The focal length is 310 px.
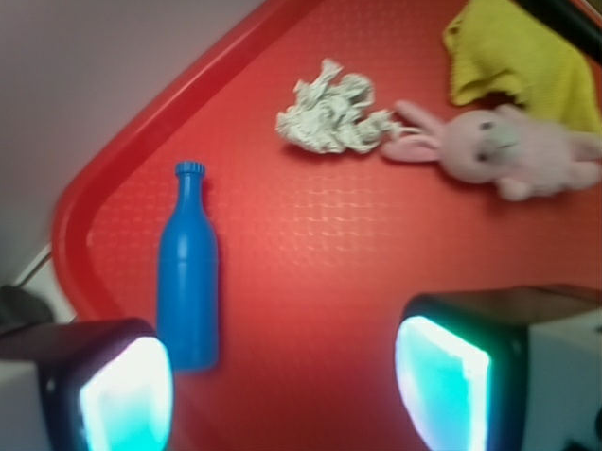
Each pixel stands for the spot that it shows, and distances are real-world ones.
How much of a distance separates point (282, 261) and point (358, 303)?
48mm

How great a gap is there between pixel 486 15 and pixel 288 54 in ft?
0.395

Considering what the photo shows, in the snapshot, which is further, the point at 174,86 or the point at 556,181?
the point at 174,86

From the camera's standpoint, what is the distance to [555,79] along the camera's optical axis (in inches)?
6.59

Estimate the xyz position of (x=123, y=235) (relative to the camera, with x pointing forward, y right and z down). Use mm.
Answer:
(188, -111, 6)

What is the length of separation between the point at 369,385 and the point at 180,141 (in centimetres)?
18.3

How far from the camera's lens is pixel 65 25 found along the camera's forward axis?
12.5 cm

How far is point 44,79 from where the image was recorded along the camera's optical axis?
135 millimetres

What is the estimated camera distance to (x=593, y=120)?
15.3cm

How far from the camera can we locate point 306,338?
0.560 ft

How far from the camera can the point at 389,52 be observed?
0.195m

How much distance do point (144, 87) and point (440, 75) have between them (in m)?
0.180

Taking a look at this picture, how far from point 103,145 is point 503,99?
9.48 inches

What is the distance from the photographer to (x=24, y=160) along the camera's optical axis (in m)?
0.152

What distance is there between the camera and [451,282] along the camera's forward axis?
171mm

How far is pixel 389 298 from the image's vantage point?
171 millimetres

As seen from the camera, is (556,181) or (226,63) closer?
(556,181)

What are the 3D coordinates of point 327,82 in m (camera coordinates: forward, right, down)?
(0.164, 0.014, -0.075)

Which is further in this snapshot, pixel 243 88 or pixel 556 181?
pixel 243 88

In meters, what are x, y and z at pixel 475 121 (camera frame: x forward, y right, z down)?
(0.151, 0.085, -0.051)

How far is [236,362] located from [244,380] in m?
0.011
